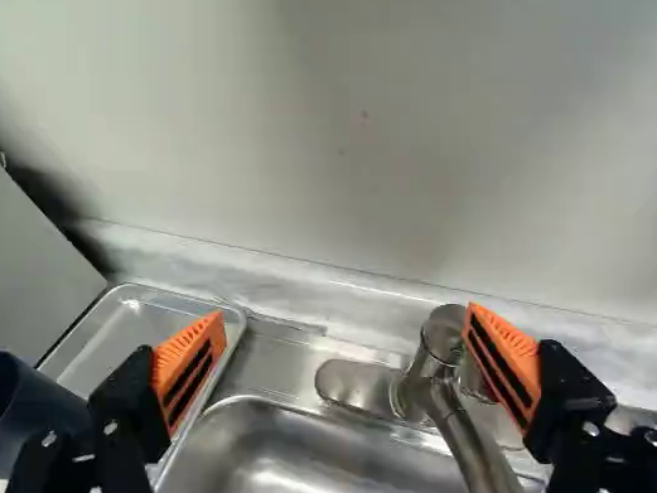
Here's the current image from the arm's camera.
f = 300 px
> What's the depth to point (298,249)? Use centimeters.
39.9 cm.
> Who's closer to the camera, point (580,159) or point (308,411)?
Point (580,159).
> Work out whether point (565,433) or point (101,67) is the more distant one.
Point (101,67).
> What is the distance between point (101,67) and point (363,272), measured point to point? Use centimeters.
34.4 cm.
